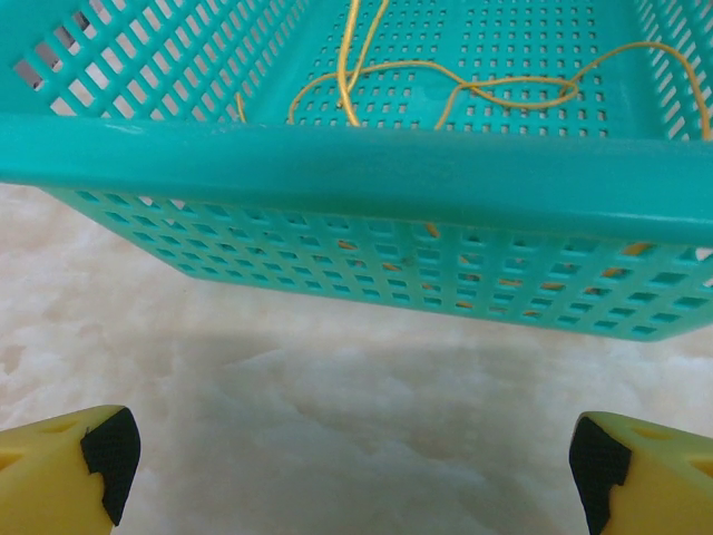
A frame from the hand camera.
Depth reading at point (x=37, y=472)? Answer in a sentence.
The distance from the camera to point (x=37, y=472) comes out to 67 millimeters.
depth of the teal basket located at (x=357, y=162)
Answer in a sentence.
The distance from the camera to the teal basket located at (x=357, y=162) is 67 millimeters.
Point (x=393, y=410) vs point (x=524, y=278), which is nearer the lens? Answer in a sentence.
When point (x=393, y=410) and point (x=524, y=278) are compared by distance to the camera, the closer is point (x=524, y=278).
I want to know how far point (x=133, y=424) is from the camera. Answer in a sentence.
The estimated depth of point (x=133, y=424) from the camera is 95 millimeters.
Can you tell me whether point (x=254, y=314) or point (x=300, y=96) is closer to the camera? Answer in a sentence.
Looking at point (x=254, y=314) and point (x=300, y=96), what sits nearer the lens is point (x=254, y=314).
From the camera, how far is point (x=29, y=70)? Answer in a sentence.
From the look of it, point (x=29, y=70) is 141 millimeters from the camera.
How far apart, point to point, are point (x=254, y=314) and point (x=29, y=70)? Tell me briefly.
Point (x=254, y=314) and point (x=29, y=70) sit about 112 millimeters from each other.
